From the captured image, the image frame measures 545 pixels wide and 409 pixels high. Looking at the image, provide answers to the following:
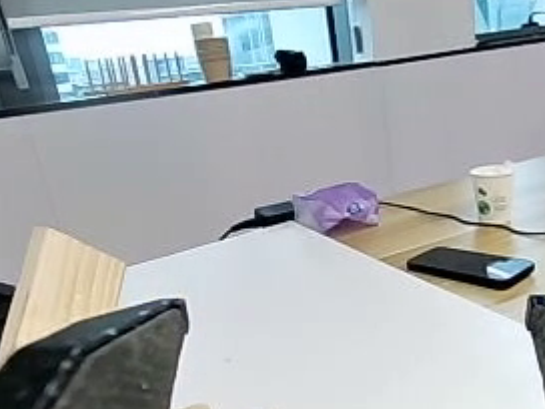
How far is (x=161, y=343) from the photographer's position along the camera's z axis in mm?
93

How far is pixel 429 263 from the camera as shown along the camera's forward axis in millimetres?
807

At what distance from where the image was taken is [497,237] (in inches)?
34.86

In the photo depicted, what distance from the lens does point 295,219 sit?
1.129m

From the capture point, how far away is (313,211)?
41.89 inches

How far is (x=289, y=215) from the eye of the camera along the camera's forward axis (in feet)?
3.762

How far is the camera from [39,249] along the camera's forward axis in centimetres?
29.8
